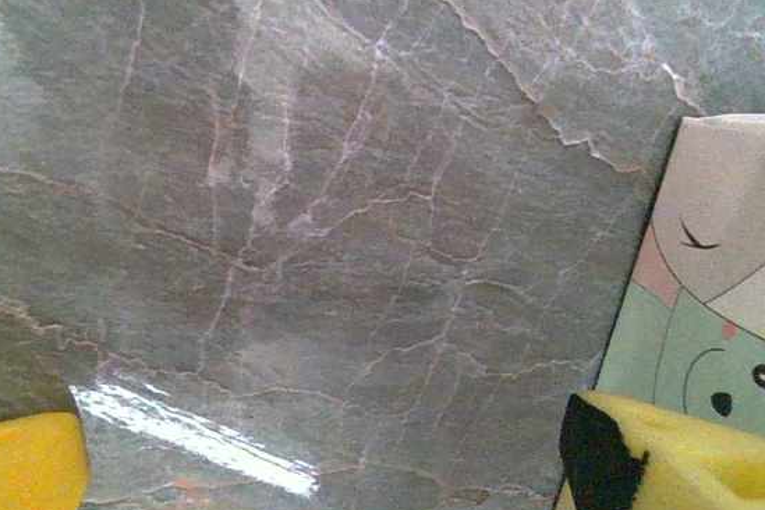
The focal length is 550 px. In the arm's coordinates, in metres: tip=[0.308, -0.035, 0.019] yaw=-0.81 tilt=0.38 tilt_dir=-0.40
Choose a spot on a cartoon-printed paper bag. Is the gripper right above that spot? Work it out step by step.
Cartoon-printed paper bag: at (687, 349)
Going straight down, the gripper lands at: (300, 386)
Error right in the image ≈ 0.068 m
Error up in the image ≈ 0.006 m
Image right, in the arm's axes = (cos(yaw), sin(yaw)) = (cos(-0.81), sin(-0.81)) = (0.689, -0.724)
Image up, in the arm's axes = (-sin(yaw), cos(yaw)) = (0.724, 0.689)
Move = error right · image right + error up · image up = 0.068 · (0.689, -0.724) + 0.006 · (0.724, 0.689) = (0.051, -0.045) m
New position = tip + move = (0.308, -0.035) + (0.051, -0.045) = (0.359, -0.080) m
Distance to move = √(0.051² + (-0.045)²) = 0.068 m
Lined up (within 0.02 m)? 0.068 ≥ 0.02, so no
